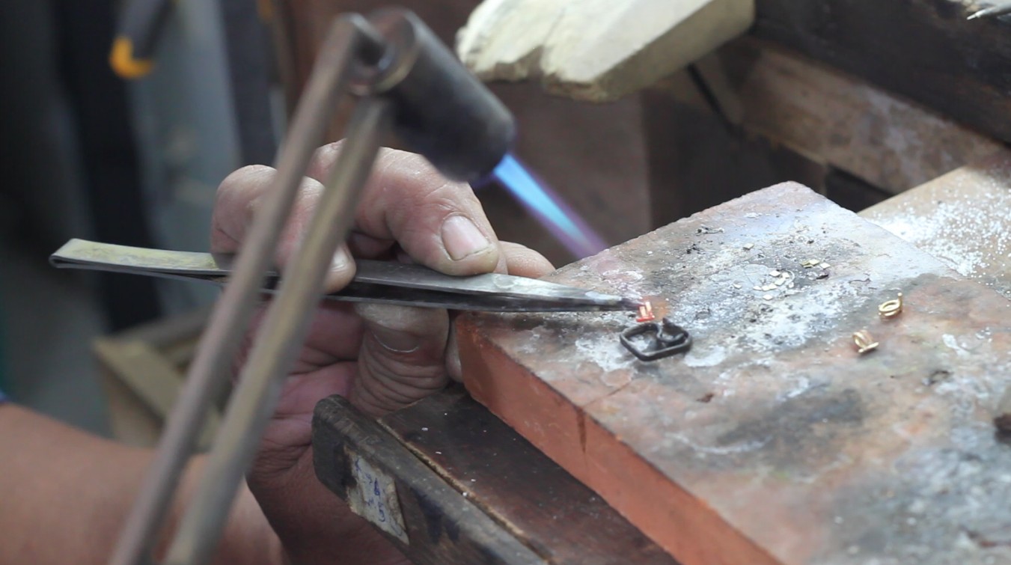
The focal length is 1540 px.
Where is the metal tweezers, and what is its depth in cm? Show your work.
Position in the image: (361, 288)
Edge pixels: (49, 256), (636, 304)
Size in the image = √((636 - 49)² + (304 - 256)²) = 589 px
True size ≈ 15.5 cm
Depth = focal length × true size / size in the image = 1540 × 15.5 / 589 = 40.5 cm
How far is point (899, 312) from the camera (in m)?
0.365
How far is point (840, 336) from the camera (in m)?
0.362
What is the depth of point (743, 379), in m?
0.354
